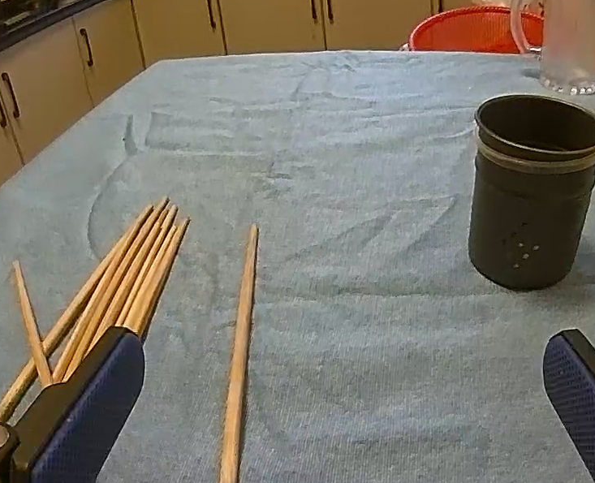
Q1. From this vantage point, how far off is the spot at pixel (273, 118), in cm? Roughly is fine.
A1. Approximately 54 cm

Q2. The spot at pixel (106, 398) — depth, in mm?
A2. Approximately 93 mm

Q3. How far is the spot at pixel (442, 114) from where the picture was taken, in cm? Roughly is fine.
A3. Approximately 50 cm

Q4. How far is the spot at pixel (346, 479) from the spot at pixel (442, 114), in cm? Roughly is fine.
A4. Approximately 40 cm

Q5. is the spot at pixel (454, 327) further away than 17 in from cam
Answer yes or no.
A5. No

